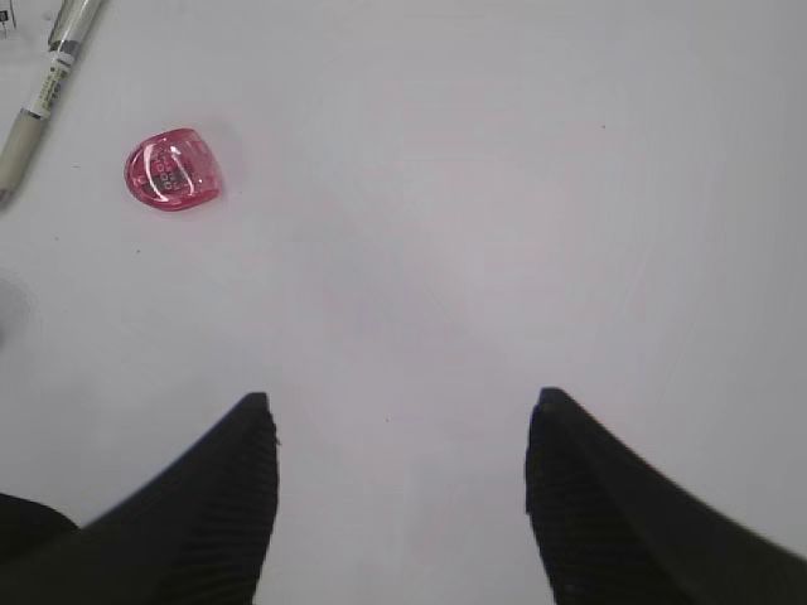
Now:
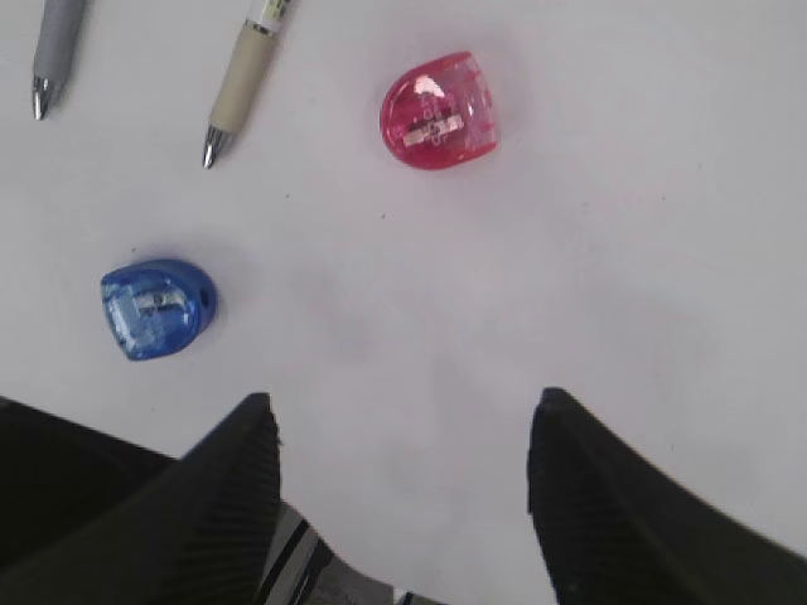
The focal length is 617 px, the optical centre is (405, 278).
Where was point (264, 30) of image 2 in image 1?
[36, 116]
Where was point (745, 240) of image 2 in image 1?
[407, 253]
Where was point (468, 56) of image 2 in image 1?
[191, 131]
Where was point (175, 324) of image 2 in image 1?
out of view
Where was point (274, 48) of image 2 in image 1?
[44, 129]
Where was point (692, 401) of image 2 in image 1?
[392, 378]
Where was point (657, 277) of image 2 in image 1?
[351, 284]
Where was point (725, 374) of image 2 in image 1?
[411, 354]
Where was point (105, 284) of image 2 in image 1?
out of view
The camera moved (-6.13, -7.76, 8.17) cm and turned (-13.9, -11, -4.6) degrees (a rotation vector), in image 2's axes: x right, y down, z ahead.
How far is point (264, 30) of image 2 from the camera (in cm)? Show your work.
Match in image 1: (36, 116)
Lens distortion: small
Without the rotation = (36, 116) rotated by (13.9, 11, 4.6) degrees = (174, -61)
Disparity in y = -61 - 30 = -91 px
Pixels from centre = -61 - 278 = -339 px
Depth = (focal length * move down - pixels from centre * move ahead) / disparity = (617 * (-7.76) - (-339) * 8.17) / (-91) = (-4787.92 - (-2769.63)) / (-91) = -2018.29 / (-91) = 22.2 cm
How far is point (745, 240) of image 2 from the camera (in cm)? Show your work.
Match in image 1: (407, 253)
Lens distortion: small
Without the rotation = (407, 253) rotated by (13.9, 11, 4.6) degrees = (539, 101)
Disparity in x = 539 - 745 = -206 px
Pixels from centre = 539 - 405 = 134 px
Depth = (focal length * move right - pixels from centre * move ahead) / disparity = (617 * (-6.13) - 134 * 8.17) / (-206) = (-3782.21 - 1094.78) / (-206) = -4876.99 / (-206) = 23.7 cm
